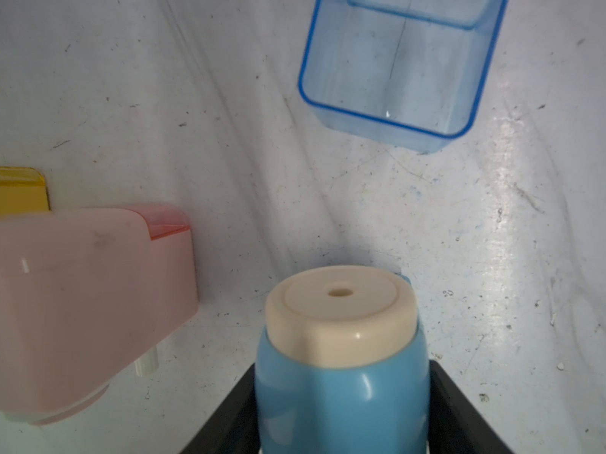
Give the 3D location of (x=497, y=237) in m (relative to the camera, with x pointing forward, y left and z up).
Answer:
(0.118, -0.098, -0.005)

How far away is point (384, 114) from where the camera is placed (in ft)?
0.40

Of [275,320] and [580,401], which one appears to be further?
[580,401]

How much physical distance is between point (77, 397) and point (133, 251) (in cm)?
5.2

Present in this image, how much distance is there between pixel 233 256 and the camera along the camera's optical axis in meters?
0.15

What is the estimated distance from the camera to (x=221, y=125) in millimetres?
142

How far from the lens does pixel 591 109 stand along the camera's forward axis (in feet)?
0.33

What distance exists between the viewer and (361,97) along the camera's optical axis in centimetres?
12.3

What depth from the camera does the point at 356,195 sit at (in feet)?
0.43

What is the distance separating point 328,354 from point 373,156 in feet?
0.31

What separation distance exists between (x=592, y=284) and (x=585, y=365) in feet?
0.14

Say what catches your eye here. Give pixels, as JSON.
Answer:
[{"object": "blue pencil sharpener", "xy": [338, 314]}]

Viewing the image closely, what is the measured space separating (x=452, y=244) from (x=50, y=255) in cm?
16.5

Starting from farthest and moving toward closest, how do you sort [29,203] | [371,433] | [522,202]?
[29,203] → [522,202] → [371,433]

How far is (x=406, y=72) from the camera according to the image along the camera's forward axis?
0.12 meters

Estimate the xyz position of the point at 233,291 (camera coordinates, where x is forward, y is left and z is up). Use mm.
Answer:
(158, 41, -36)

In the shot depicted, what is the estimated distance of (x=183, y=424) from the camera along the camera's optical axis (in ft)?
0.61

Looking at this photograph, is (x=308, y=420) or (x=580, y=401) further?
(x=580, y=401)
